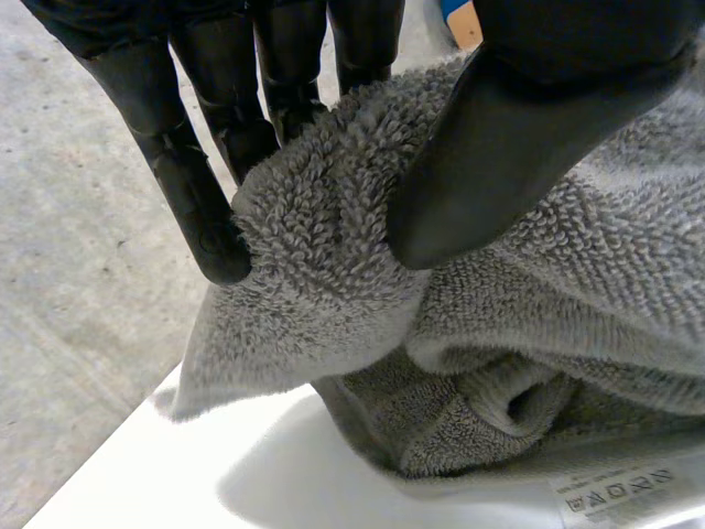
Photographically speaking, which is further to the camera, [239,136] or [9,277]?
[9,277]

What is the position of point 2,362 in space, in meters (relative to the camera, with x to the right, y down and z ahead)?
(-0.374, 0.100, 0.457)

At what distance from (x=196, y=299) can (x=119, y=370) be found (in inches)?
5.32

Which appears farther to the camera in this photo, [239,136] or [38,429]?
[38,429]

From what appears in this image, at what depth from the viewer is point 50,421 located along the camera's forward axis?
0.478 metres

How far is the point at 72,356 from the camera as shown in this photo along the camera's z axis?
50.1 centimetres

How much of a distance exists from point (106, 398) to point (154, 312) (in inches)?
4.63

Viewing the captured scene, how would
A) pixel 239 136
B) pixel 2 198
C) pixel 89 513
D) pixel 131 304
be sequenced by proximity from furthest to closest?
pixel 131 304
pixel 2 198
pixel 89 513
pixel 239 136

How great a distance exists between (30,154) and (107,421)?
327mm

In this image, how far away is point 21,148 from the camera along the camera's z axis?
0.495m

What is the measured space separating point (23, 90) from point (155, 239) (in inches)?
8.77

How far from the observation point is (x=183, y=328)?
23.40 inches

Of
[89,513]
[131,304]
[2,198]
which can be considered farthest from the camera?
[131,304]

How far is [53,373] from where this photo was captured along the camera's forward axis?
486 millimetres

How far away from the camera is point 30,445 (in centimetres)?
46.3

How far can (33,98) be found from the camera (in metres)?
0.510

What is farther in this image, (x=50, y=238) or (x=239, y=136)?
(x=50, y=238)

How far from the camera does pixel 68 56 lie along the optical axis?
0.541m

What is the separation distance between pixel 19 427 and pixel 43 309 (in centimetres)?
12.7

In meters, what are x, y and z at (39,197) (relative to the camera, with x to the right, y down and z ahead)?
(-0.367, -0.082, 0.500)

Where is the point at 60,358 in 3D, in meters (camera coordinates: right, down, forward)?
(-0.338, 0.104, 0.493)

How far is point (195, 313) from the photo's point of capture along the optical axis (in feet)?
2.003

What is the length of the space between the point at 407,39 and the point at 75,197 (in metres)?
0.868
